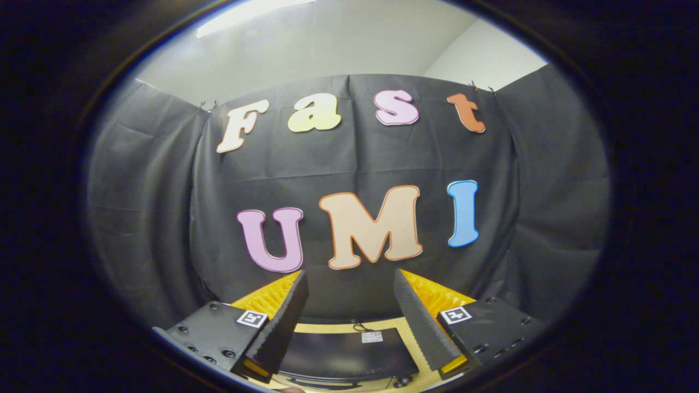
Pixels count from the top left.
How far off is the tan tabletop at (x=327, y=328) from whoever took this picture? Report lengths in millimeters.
Estimated at 586 mm.

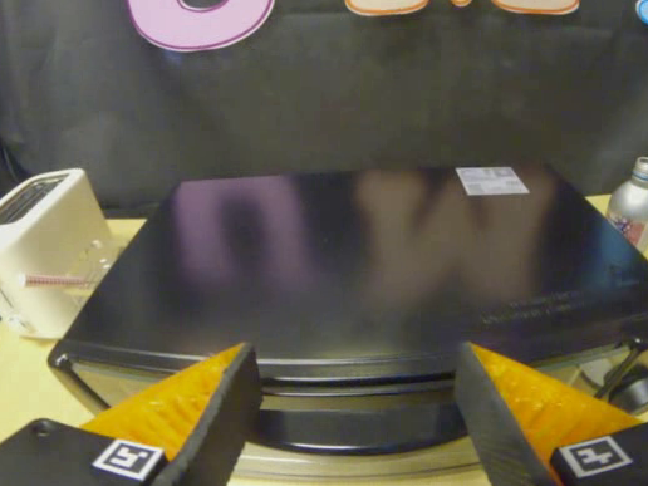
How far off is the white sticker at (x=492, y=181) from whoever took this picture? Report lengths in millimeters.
Estimated at 286 mm.

